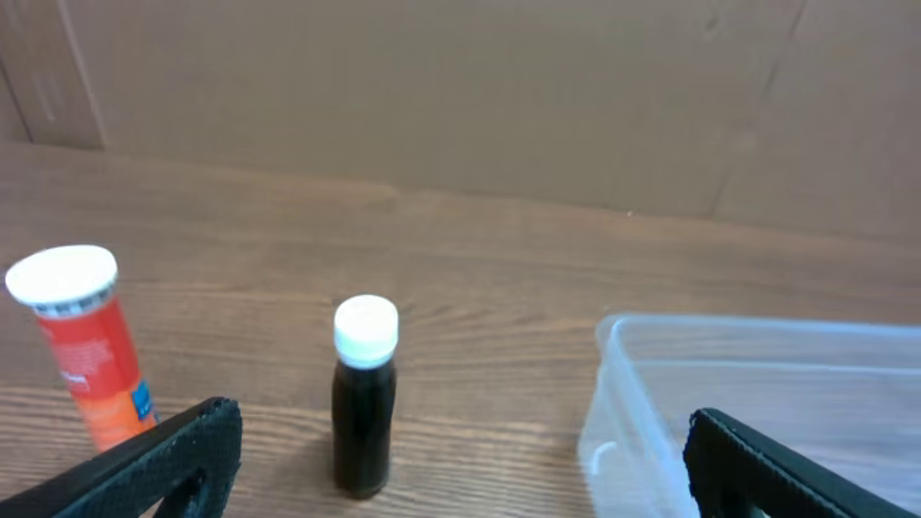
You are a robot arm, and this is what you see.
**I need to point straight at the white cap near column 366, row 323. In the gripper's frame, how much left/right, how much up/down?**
4.4 cm left and 4.9 cm down

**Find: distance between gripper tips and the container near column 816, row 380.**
31.1 cm

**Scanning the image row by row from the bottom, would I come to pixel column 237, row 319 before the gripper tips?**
no

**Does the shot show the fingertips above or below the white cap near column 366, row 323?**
below

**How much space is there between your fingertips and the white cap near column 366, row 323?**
12.9 cm

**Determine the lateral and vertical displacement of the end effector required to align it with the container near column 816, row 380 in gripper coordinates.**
23.0 cm right and 13.0 cm down

